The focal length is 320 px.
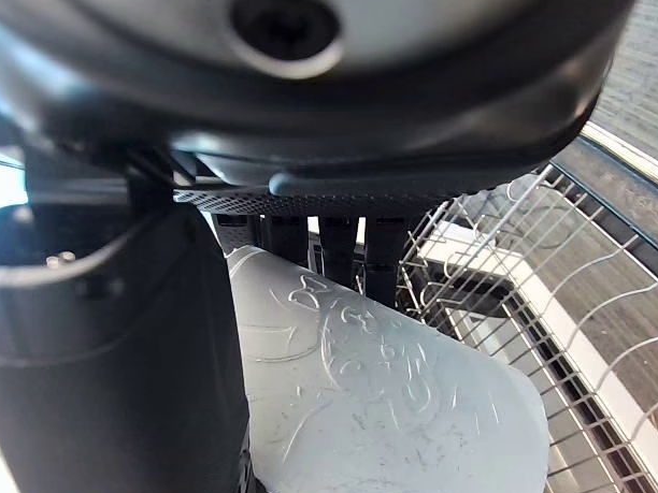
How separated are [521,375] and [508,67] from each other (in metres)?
0.099

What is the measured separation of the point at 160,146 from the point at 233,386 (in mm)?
47

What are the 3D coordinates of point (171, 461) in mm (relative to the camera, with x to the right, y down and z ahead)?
(-26, 36, 53)

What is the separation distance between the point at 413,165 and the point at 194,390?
0.187ft

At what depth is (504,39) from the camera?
50 mm

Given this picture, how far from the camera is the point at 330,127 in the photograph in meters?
0.056

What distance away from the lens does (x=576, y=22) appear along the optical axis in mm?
47

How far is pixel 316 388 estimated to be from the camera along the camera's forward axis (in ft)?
0.274

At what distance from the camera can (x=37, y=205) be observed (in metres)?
0.047

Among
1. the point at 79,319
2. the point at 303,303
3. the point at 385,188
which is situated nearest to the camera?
the point at 79,319

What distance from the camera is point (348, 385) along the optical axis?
3.37 inches

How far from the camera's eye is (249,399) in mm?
78

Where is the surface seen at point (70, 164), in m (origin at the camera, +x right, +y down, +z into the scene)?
(-0.039, -0.012, 0.050)

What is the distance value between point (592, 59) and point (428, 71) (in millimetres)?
27

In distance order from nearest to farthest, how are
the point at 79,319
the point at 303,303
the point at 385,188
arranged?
the point at 79,319 < the point at 385,188 < the point at 303,303

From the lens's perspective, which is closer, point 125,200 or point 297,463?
point 125,200

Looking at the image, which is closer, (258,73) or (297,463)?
(258,73)

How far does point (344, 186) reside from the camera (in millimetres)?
67

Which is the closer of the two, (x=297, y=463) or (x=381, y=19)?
(x=381, y=19)

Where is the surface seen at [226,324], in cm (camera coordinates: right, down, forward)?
(-2.0, 1.5, 6.2)

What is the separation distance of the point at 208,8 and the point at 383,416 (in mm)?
91

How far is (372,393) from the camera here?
86 mm
